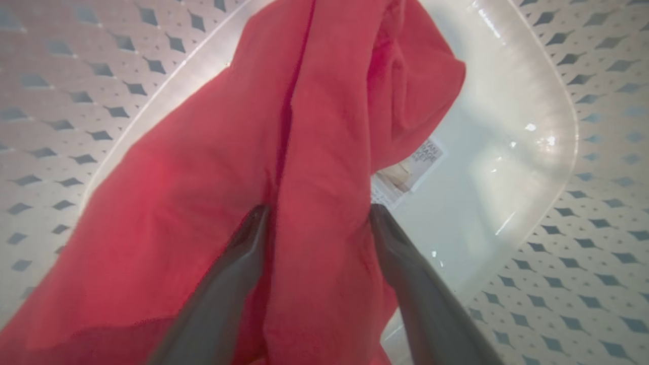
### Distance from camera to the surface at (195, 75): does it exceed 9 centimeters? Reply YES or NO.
YES

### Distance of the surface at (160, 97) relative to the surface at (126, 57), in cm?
around 2.5 centimeters

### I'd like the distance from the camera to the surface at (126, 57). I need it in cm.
around 10.5 centimeters

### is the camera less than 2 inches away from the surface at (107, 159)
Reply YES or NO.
NO

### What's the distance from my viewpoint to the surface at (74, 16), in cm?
around 8.0 centimeters

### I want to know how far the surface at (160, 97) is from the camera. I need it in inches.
around 5.0 inches

